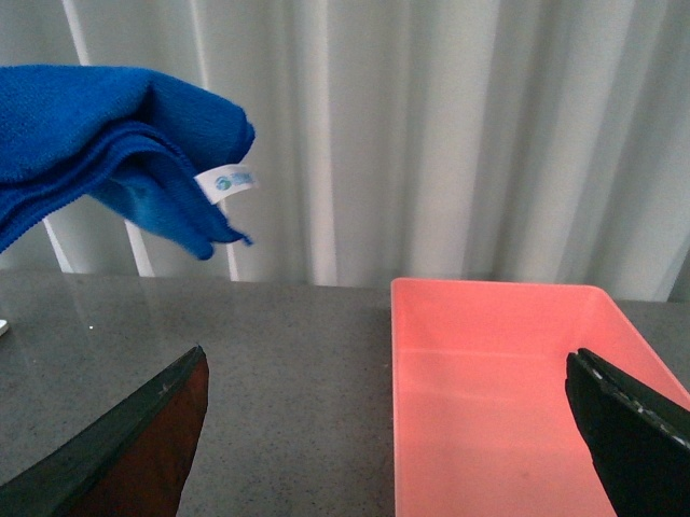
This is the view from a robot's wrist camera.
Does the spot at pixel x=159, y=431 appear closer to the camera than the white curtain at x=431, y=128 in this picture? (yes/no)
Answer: Yes
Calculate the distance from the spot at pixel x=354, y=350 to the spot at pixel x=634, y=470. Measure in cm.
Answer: That's roughly 47.1 centimetres.
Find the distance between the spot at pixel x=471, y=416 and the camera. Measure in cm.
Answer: I'd estimate 44.7 centimetres.
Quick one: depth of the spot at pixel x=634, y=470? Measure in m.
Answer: Depth: 0.079 metres.
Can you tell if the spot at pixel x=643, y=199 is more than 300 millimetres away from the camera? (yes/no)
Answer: Yes
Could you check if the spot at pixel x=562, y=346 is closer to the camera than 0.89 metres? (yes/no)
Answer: Yes
